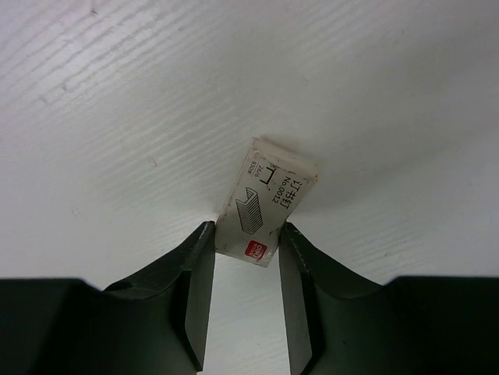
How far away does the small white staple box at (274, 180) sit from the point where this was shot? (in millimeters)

about 133 mm

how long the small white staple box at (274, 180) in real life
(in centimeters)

about 5.6 cm

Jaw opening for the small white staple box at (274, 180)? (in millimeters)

about 28 mm

